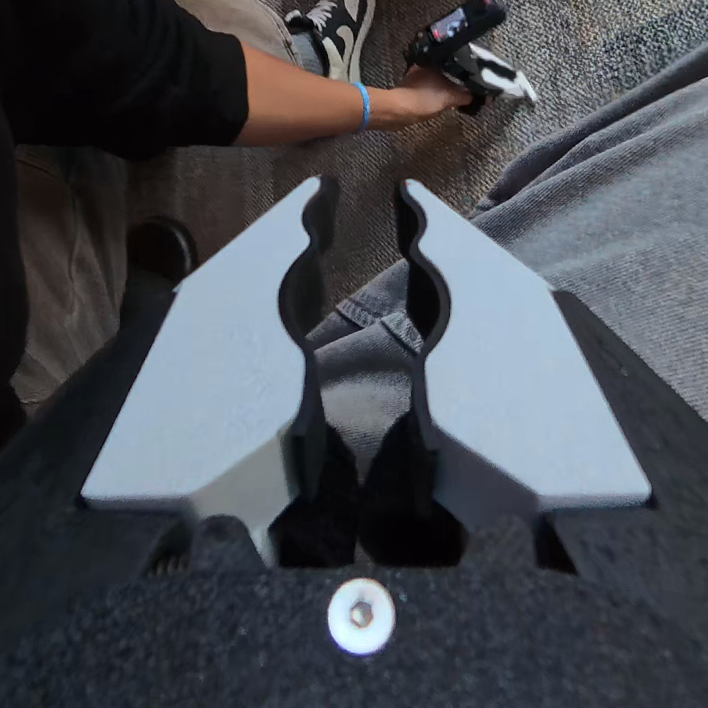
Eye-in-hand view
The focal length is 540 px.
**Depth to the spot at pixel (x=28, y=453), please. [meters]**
0.075

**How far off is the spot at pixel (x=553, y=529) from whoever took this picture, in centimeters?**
6.6

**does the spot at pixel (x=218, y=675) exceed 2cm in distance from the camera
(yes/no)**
Yes.

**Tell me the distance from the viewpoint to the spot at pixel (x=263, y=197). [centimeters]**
96.7

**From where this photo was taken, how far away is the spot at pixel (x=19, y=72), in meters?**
0.311

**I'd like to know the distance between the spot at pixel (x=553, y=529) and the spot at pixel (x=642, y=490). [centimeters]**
1.2

